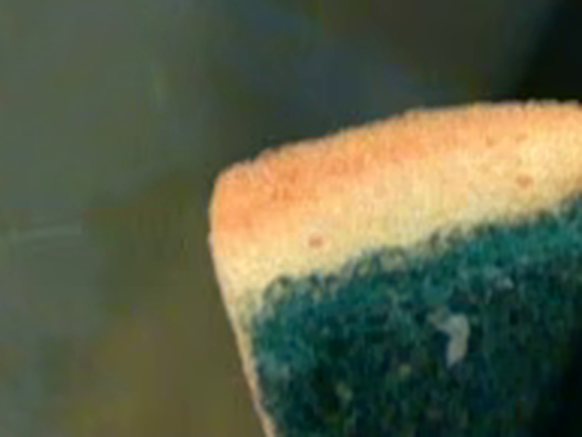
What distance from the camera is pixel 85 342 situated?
21.4cm

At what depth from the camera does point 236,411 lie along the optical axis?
217 millimetres

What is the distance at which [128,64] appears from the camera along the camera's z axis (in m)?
0.215

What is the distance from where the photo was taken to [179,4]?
21.6 centimetres

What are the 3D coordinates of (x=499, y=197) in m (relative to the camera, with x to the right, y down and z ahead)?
(0.014, -0.001, 0.063)

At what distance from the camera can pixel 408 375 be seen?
60 mm

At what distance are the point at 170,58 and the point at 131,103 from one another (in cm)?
1.2

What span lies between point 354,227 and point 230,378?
0.521 feet

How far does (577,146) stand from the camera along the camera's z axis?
6.4 centimetres

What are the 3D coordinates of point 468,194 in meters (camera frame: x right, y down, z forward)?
(0.012, -0.002, 0.063)

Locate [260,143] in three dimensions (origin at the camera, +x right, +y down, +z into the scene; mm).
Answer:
(-5, -16, 218)

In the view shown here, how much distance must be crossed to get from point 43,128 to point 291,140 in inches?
1.91

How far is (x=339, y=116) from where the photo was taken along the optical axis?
0.219m

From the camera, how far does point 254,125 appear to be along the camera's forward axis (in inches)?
8.57

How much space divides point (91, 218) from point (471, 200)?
0.160 metres

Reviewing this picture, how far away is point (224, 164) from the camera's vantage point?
21.7 cm
